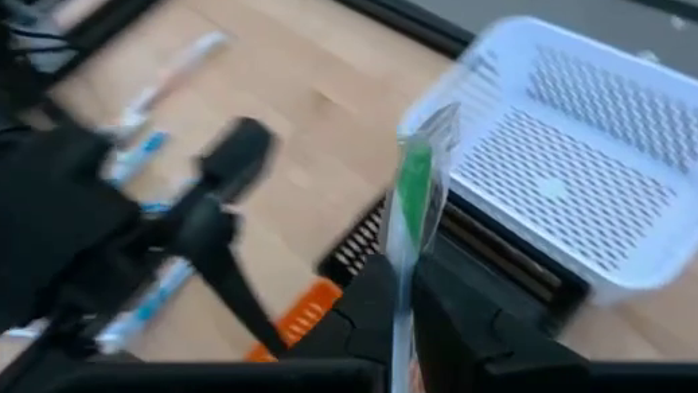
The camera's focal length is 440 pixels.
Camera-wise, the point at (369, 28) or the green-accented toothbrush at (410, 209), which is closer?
Pretty sure it's the green-accented toothbrush at (410, 209).
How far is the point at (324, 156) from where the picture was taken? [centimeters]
It's about 43.3 cm away.
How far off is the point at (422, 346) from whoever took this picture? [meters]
It's roughly 0.087 m from the lens.
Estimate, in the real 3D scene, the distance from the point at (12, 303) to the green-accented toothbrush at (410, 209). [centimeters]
approx 14.6 cm
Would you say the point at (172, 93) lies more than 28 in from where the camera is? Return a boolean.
False
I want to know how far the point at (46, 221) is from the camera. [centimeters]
Somewhere near 15.8 cm.
